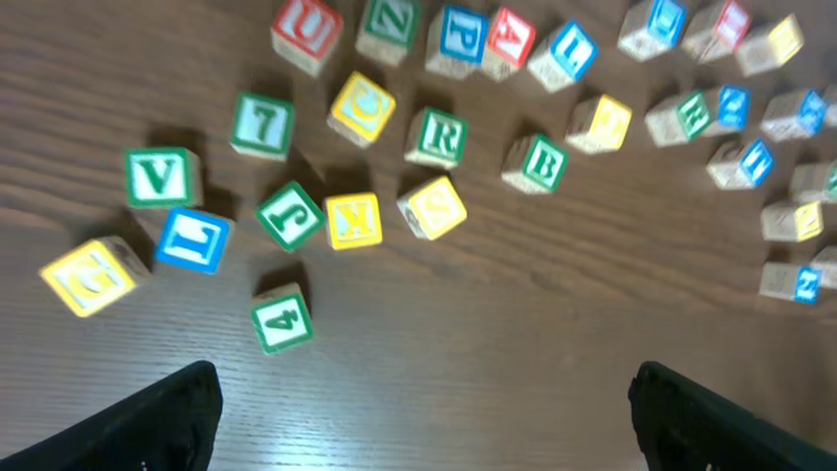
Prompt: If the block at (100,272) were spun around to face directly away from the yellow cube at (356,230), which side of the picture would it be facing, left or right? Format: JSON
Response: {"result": "left"}

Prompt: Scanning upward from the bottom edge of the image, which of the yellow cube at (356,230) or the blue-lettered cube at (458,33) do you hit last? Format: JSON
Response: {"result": "the blue-lettered cube"}

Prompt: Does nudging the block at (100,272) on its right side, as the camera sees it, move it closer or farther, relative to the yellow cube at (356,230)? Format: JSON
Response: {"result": "farther"}

